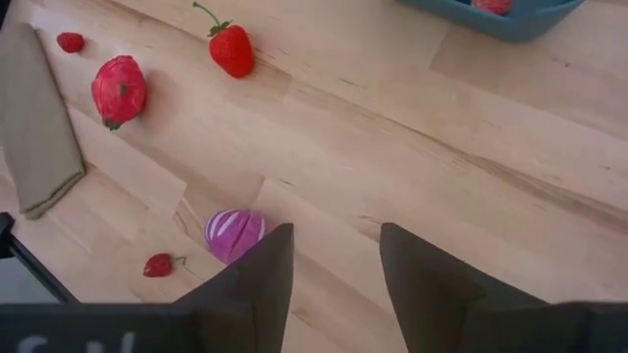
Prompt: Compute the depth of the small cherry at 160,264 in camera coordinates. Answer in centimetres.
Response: 31.2 cm

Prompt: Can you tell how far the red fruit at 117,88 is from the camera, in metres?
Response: 0.310 m

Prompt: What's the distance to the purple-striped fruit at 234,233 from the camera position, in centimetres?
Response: 25.0 cm

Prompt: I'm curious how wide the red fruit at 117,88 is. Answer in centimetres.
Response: 5.1 cm

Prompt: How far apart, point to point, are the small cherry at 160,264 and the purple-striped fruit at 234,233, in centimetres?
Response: 11.6 cm

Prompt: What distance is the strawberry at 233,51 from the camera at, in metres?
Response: 0.278 m

